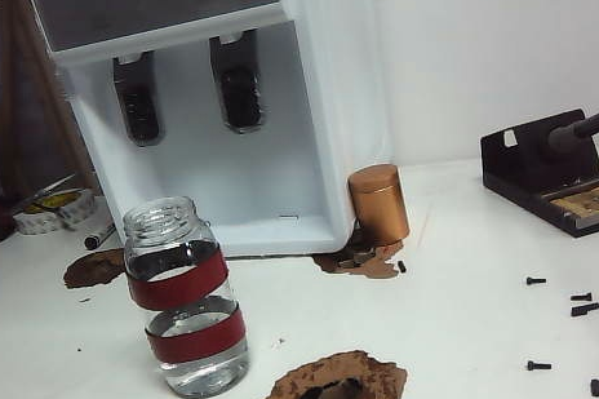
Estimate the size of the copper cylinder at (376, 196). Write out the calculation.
Actual span: about 7.4 cm
Edge pixels: (370, 167), (387, 244)
Span in pixels = sqrt((387 - 370)^2 + (244 - 167)^2) = 79 px
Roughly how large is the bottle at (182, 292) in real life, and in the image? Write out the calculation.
Actual span: about 13.5 cm
Edge pixels: (150, 201), (218, 392)
Span in pixels = sqrt((218 - 150)^2 + (392 - 201)^2) = 203 px
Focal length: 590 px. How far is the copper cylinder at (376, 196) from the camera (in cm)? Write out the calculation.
Depth = focal length * actual span / span in pixels = 590 * 7.4 / 79 = 55.3 cm
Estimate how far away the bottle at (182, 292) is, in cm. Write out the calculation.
Depth = focal length * actual span / span in pixels = 590 * 13.5 / 203 = 39.2 cm
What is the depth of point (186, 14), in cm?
47.9
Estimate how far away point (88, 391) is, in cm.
43.5
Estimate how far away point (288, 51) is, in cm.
49.8
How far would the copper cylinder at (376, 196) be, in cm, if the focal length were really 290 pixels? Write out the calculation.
Depth = focal length * actual span / span in pixels = 290 * 7.4 / 79 = 27.2 cm
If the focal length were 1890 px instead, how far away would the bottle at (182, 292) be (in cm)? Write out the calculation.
Depth = focal length * actual span / span in pixels = 1890 * 13.5 / 203 = 125.7 cm
